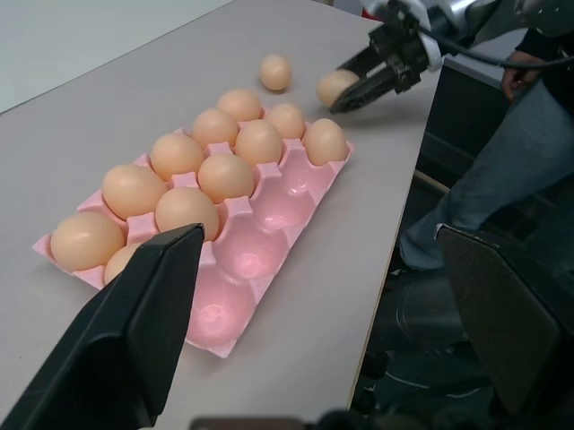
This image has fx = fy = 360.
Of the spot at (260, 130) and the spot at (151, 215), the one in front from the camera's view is the spot at (151, 215).
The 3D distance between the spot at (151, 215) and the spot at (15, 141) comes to 6.8 inches.
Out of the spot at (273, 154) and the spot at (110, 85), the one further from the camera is the spot at (110, 85).
